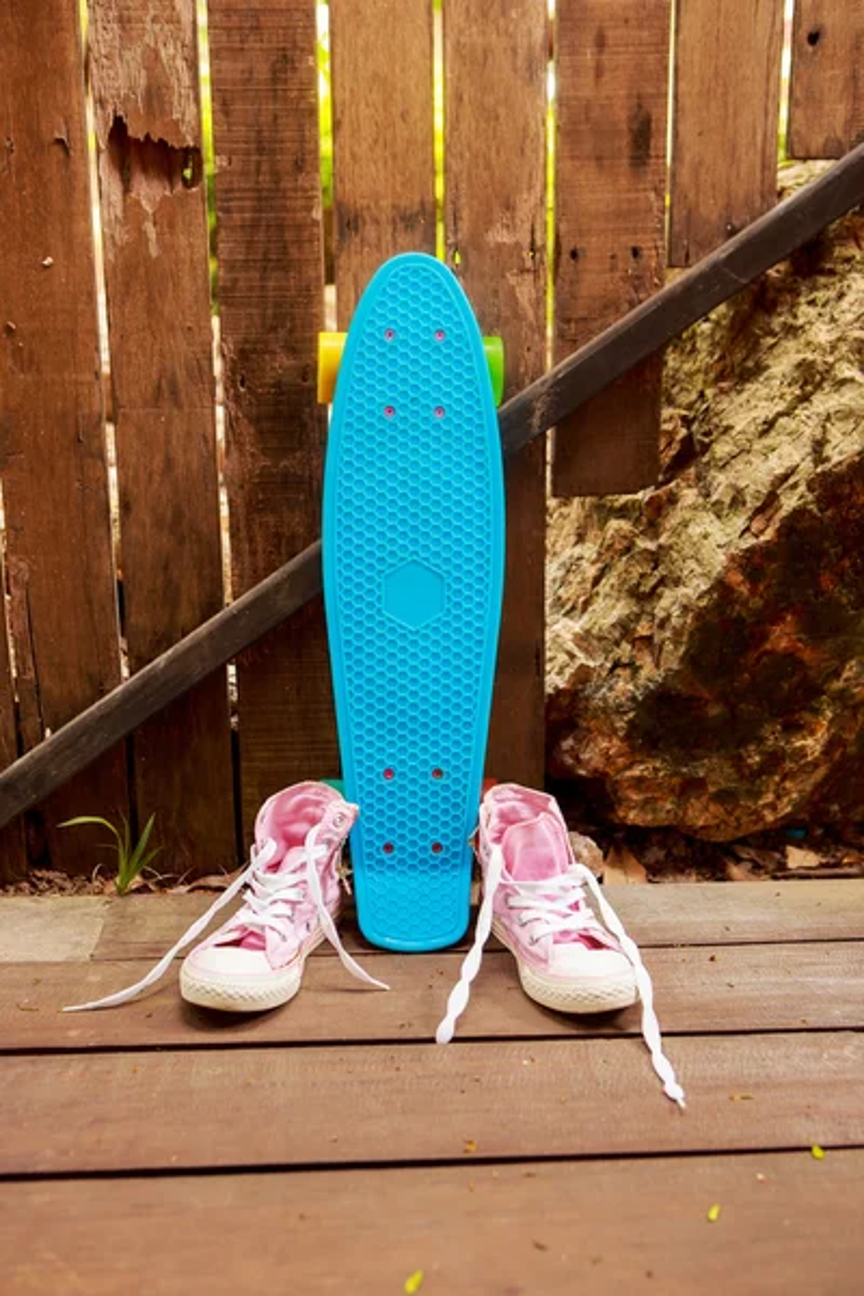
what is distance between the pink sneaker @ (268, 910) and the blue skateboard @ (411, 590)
28 centimeters

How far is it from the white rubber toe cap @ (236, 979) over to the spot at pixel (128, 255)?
58 centimeters

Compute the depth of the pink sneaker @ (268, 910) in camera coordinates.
136 centimeters

